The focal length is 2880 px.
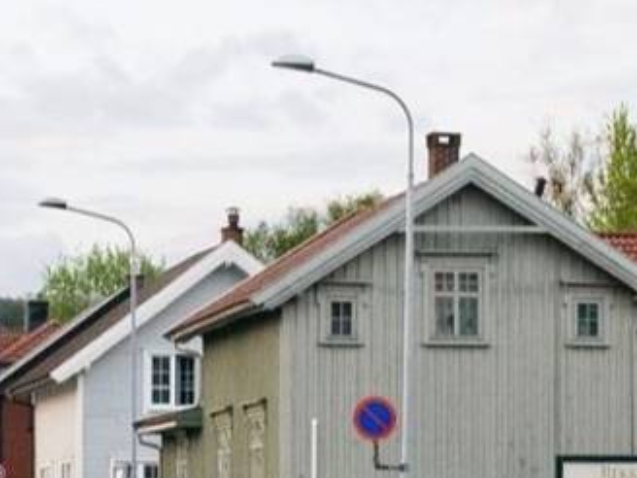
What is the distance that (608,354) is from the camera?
51.0 meters

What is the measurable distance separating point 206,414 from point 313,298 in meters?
6.42

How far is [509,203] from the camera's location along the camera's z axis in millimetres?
49964

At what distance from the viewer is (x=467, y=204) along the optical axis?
50.1m

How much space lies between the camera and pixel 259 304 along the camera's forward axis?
48533mm

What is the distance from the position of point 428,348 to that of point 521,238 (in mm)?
2541

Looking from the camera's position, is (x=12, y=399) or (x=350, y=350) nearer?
(x=350, y=350)

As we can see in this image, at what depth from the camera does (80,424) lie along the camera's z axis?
66.5m

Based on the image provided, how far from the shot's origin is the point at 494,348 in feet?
165

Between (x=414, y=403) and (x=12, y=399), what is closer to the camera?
(x=414, y=403)

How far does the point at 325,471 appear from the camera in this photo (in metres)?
48.8

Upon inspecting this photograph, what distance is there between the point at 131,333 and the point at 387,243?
976 cm

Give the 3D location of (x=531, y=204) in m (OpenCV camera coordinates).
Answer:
(3.65, -0.58, 49.79)

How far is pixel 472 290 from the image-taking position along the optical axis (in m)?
50.4

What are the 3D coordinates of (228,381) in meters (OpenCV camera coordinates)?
(-1.67, 2.64, 53.15)

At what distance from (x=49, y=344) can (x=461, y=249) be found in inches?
1011

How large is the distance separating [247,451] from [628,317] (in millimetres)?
7161

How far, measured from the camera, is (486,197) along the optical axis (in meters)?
50.1

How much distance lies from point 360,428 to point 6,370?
141ft

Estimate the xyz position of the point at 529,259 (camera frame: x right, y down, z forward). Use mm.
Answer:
(3682, 360, 50580)
